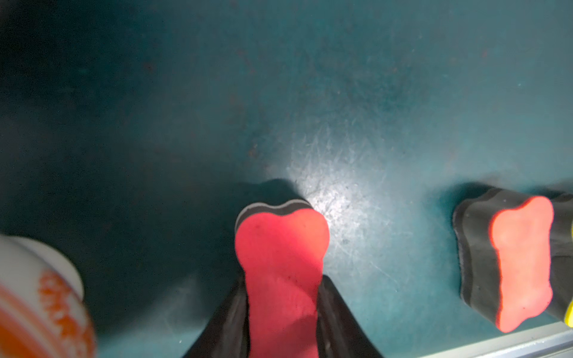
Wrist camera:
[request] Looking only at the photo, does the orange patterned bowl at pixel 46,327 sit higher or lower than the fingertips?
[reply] In the photo, the orange patterned bowl at pixel 46,327 appears lower than the fingertips.
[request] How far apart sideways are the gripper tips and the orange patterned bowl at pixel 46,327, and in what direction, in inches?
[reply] Just about 2.5 inches to the left.
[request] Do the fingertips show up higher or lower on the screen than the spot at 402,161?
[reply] In the image, the fingertips appear lower than the spot at 402,161.
